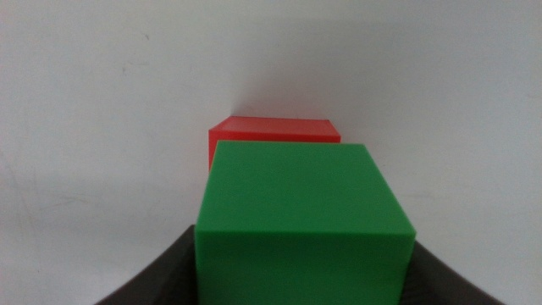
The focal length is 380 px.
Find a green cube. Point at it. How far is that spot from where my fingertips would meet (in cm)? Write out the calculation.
Where the fingertips would meet: at (292, 254), depth: about 11.9 cm
Green cube: at (306, 233), depth: about 9.0 cm
Forward = object depth - fingertip depth = 9.0 - 11.9 = -2.9 cm
Right of the fingertips: about 0.2 cm
Down from the fingertips: about -1.2 cm
Total distance = sqrt(forward^2 + right^2 + down^2) = sqrt((-2.9)^2 + 0.2^2 + (-1.2)^2) = 3.1 cm
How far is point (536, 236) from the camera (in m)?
0.20
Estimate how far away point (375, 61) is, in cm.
18.6
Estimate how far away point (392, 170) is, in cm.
19.7
